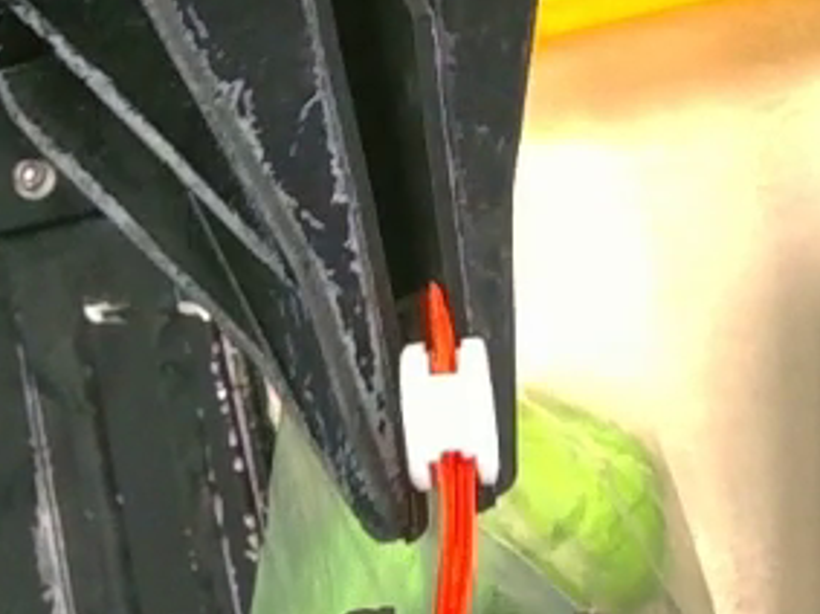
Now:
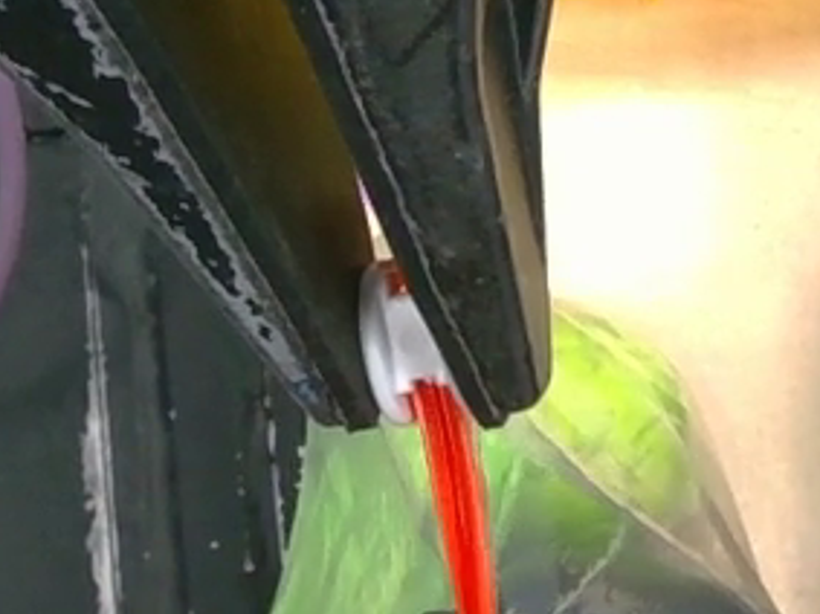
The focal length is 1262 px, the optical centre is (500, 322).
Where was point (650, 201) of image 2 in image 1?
[558, 245]
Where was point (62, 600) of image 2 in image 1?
out of view
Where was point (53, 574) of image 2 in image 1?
out of view
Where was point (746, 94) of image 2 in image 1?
[637, 135]
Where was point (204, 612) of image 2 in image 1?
out of view
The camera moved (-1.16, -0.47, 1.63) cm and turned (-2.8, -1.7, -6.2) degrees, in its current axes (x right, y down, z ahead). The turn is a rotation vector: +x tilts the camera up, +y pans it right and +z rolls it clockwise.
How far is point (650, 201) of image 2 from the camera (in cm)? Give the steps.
In image 1: (558, 245)
Lens distortion: small
Corrected for the turn = (558, 245) rotated by (2.8, 1.7, 6.2) degrees = (607, 192)
Parallax in x = 607 - 650 = -43 px
Pixels from centre = 607 - 500 = 107 px
Depth = (focal length * move right - pixels from centre * move ahead) / parallax = (1262 * (-1.16) - 107 * 1.63) / (-43) = (-1463.92 - 174.41) / (-43) = -1638.33 / (-43) = 38.1 cm
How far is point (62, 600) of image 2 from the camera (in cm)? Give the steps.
In image 1: out of view, so can't triangulate
Estimated depth ≈ 37.0 cm
